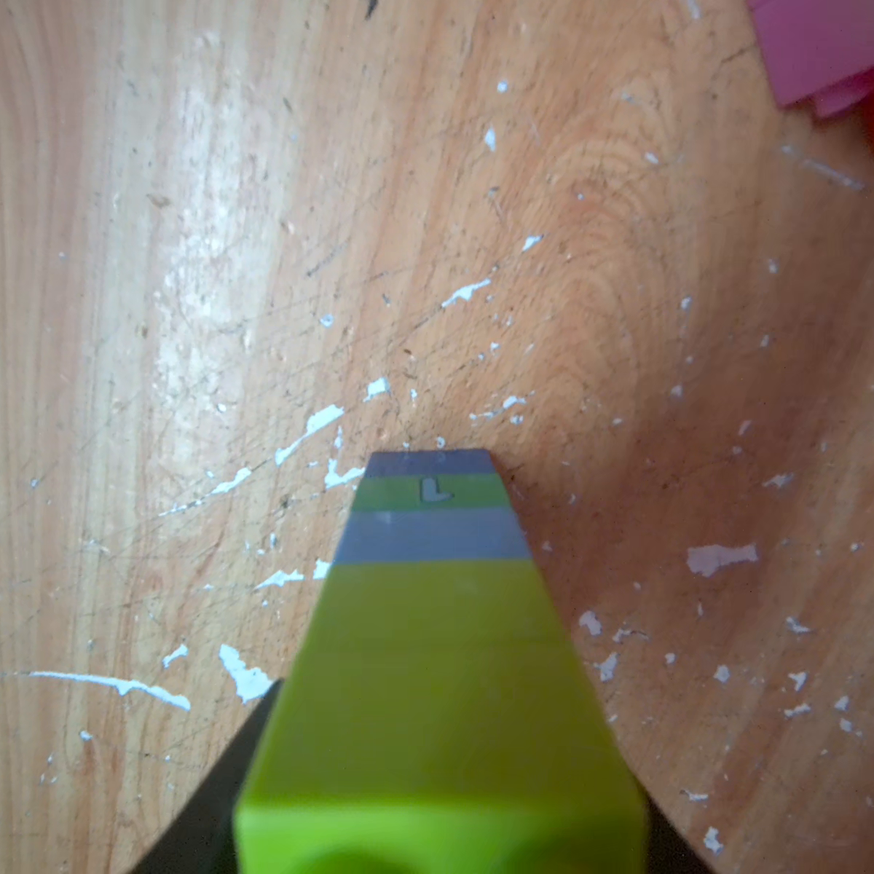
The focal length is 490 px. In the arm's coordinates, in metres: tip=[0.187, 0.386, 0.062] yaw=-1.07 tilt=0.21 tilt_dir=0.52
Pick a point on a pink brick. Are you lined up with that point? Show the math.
Pink brick: pixel (828, 52)
Where the gripper would land: (420, 569)
Offset right in the picture ~ 0.075 m
Offset up in the picture ~ 0.114 m
Picture right, in the arm's axes = (cos(yaw), sin(yaw)) = (cos(-1.07), sin(-1.07)) = (0.480, -0.877)
Picture up, in the arm's axes = (-sin(yaw), cos(yaw)) = (0.877, 0.480)
Move = offset right * picture right + offset up * picture up = 0.075 * (0.480, -0.877) + 0.114 * (0.877, 0.480) = (0.136, -0.011) m
Goal = tip + move = (0.187, 0.386) + (0.136, -0.011) = (0.323, 0.375) m
Length of the move = sqrt(0.136**2 + (-0.011)**2) = 0.136 m
Lined up (within 0.02 m)? 0.136 >= 0.02, so no
